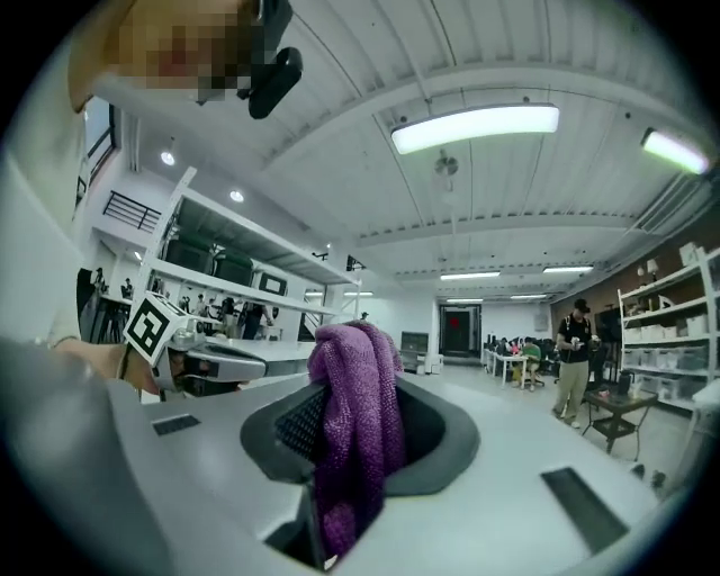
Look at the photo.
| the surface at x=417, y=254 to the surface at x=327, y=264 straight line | 95.7 inches |
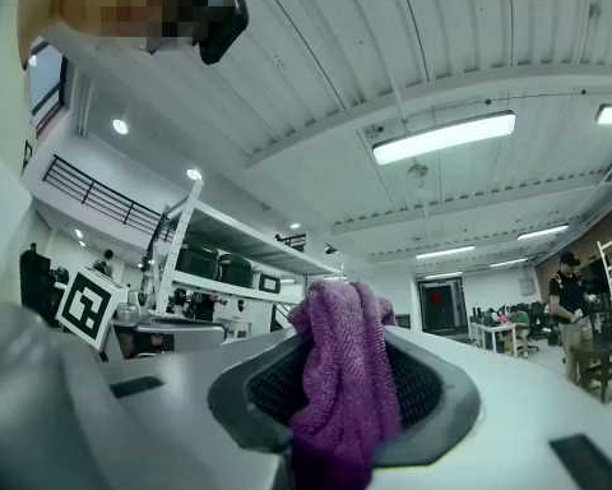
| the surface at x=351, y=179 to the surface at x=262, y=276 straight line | 63.4 inches |
